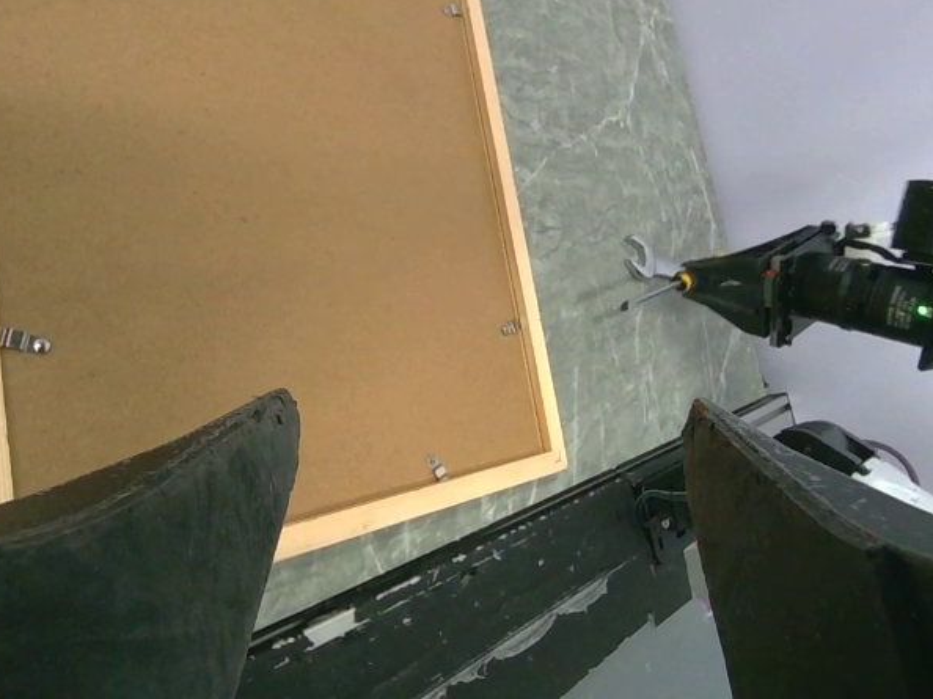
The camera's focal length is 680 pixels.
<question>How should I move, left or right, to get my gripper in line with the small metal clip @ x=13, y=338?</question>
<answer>Left, I think.</answer>
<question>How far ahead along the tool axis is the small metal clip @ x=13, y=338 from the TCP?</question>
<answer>Looks like 8.3 cm.</answer>
